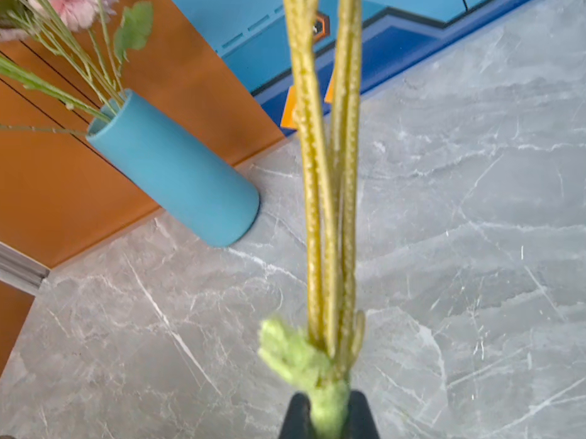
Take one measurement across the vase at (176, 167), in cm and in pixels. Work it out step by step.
Physical size ≈ 8.4 cm
Edge pixels: (152, 197), (199, 140)
Size in the image = √((199 - 152)² + (197 - 140)²) = 74 px
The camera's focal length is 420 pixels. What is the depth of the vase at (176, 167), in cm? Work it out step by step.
Distance from the camera = focal length × physical size / size in the image = 420 × 8.4 / 74 = 47.7 cm
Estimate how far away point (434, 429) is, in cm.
32.0
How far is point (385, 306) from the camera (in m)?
0.400
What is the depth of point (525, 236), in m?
0.368
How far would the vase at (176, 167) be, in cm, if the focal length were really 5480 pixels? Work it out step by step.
Distance from the camera = focal length × physical size / size in the image = 5480 × 8.4 / 74 = 622.1 cm
